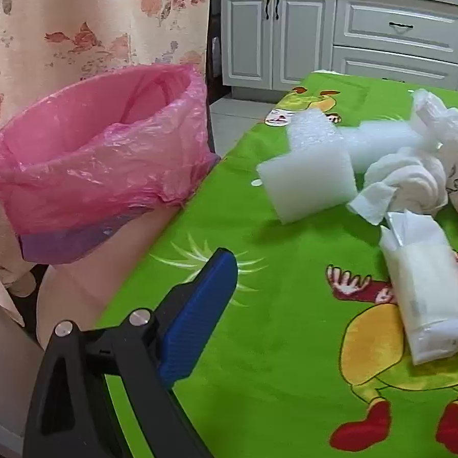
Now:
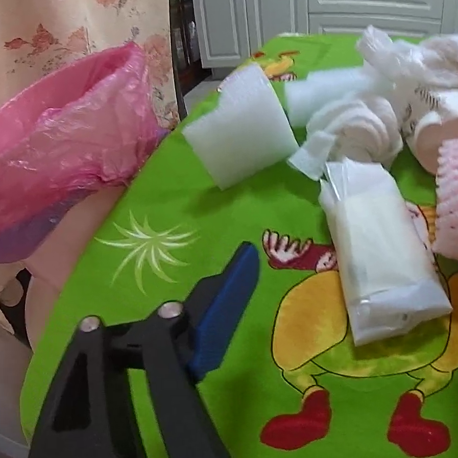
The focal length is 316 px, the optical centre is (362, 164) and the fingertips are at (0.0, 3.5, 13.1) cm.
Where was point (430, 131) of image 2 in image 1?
out of view
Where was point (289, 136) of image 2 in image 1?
[352, 183]
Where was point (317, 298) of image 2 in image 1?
[378, 326]
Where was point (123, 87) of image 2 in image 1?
[189, 113]
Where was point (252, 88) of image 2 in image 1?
[319, 134]
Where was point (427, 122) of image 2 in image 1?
out of view
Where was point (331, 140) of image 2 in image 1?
[391, 192]
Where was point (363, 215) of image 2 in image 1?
[422, 260]
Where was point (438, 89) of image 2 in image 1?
out of view
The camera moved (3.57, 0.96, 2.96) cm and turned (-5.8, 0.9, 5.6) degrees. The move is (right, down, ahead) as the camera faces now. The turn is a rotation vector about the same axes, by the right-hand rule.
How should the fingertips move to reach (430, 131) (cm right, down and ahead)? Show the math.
Match in image 1: out of view, so can't triangulate
Estimated depth: about 18.9 cm
Right of the camera = (x - centre x) * depth / focal length = (430 - 362) * 18.9 / 316 = 4.1 cm
Down from the camera = (y - centre y) * depth / focal length = (131 - 164) * 18.9 / 316 = -2.0 cm
From the fingertips = (right, down, depth) - fingertips = (4.1, -2.0, 18.9) - (0.0, 3.5, 13.1) = (4.1, -5.5, 5.8) cm
Would closing now pinch that exact spot? no
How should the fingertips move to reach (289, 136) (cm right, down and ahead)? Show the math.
Match in image 1: (352, 183)
Lens distortion: small
Without the rotation = (352, 183) rotated by (5.8, -0.9, -5.6) degrees = (347, 152)
Parallax in x = 347 - 289 = 58 px
Pixels from centre = 347 - 362 = -15 px
Depth = (focal length * move right - pixels from centre * move ahead) / parallax = (316 * 3.57 - (-15) * 2.96) / 58 = (1128.12 - (-44.4)) / 58 = 1172.52 / 58 = 20.2 cm
Right of the camera = (x - centre x) * depth / focal length = (289 - 362) * 20.2 / 316 = -4.7 cm
Down from the camera = (y - centre y) * depth / focal length = (136 - 164) * 20.2 / 316 = -1.8 cm
From the fingertips = (right, down, depth) - fingertips = (-4.7, -1.8, 20.2) - (0.0, 3.5, 13.1) = (-4.7, -5.3, 7.1) cm
Would closing now pinch that exact spot? no
